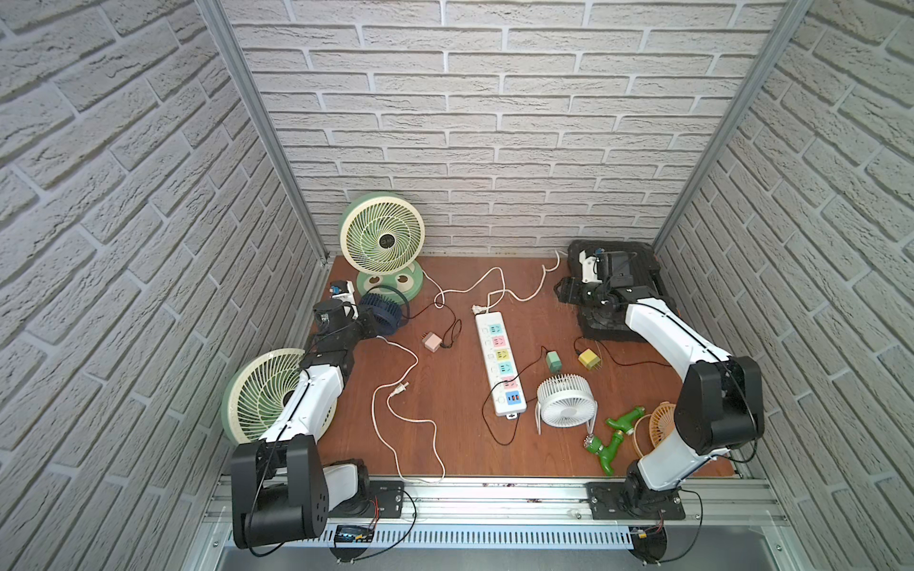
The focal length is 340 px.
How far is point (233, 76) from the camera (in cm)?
78.8
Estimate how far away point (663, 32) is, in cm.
75.0
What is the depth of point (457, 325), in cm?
104.3
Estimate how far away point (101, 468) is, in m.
0.52
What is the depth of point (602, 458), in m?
0.80
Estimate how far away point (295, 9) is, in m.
0.72
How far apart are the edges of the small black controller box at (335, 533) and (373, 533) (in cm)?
8.3
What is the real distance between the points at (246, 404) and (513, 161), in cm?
88.2
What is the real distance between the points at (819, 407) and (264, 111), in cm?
138.1
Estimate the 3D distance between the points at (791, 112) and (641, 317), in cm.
57.7
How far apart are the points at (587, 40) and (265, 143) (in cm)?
82.6
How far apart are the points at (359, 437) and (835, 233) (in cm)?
107.1
